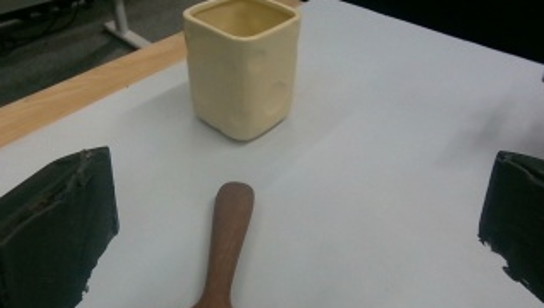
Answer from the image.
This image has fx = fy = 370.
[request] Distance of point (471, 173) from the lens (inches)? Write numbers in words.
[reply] fourteen inches
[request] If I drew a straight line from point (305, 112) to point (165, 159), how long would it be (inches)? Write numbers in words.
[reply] six inches
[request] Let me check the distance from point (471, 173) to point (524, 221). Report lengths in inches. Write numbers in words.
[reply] twelve inches
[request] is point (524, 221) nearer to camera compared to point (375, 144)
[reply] yes
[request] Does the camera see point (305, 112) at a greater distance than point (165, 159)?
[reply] yes
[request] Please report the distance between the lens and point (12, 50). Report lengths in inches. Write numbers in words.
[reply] sixty-six inches
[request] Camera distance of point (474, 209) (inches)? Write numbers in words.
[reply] twelve inches
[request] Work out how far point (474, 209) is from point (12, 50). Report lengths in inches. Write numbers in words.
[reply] seventy-nine inches
